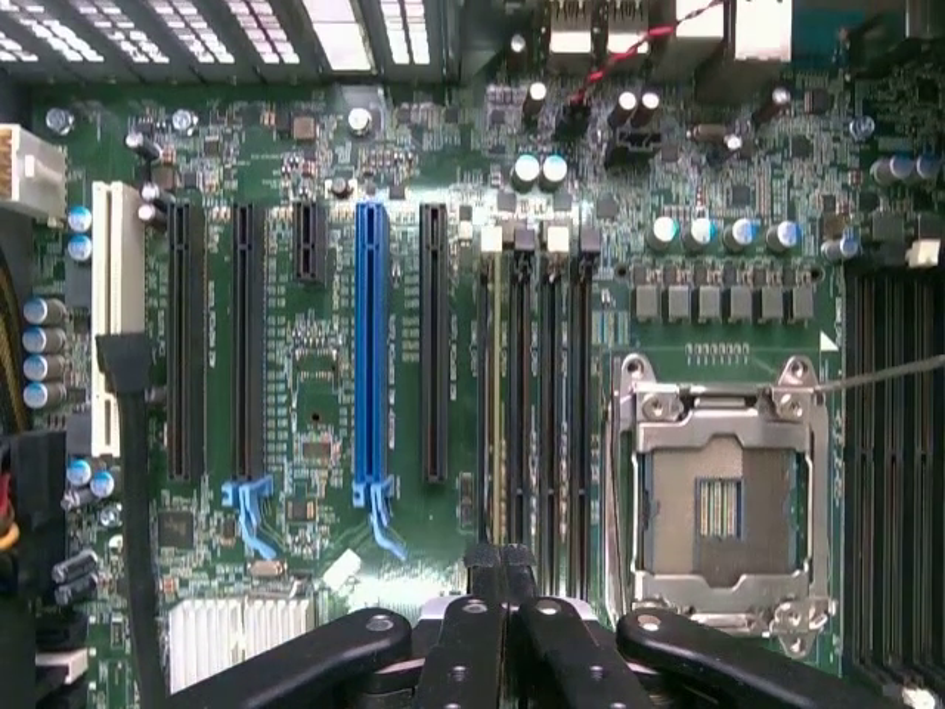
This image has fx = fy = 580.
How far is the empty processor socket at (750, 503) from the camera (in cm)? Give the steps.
True size ≈ 6.7 cm
Endpoints: (632, 507), (829, 501)
Size in pixels = √((829 − 632)² + (507 − 501)²) = 197 px
Depth = focal length × true size / size in pixels = 580 × 6.7 / 197 = 19.7 cm
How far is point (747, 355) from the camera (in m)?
0.196
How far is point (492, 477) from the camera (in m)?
0.194
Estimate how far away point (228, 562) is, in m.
0.195
